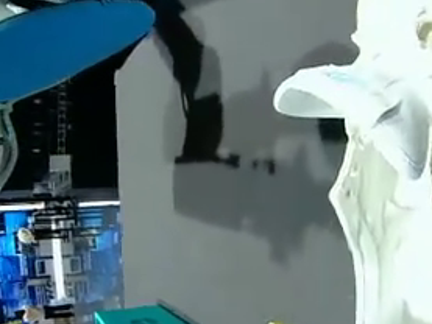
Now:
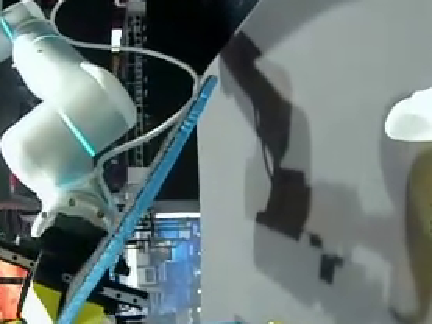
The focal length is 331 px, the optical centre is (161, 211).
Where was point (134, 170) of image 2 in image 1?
[57, 158]
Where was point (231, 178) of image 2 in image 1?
[148, 162]
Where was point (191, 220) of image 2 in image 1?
[113, 208]
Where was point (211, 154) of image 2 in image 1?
[129, 140]
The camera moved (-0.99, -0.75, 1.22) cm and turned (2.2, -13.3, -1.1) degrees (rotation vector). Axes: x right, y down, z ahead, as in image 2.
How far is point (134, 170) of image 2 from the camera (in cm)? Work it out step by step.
Same point in image 1: (57, 158)
Lens distortion: small
Without the rotation = (57, 158) rotated by (-2.2, 13.3, 1.1) degrees = (138, 172)
Parallax in x = 138 − 134 = 4 px, too small to triangulate
Depth by eye ≈ 247.5 cm
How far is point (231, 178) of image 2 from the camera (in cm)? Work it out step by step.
Same point in image 1: (148, 162)
Lens distortion: small
Without the rotation = (148, 162) rotated by (-2.2, 13.3, 1.1) degrees = (226, 175)
Parallax in x = 226 − 231 = -5 px, too small to triangulate
Depth by eye ≈ 69.0 cm
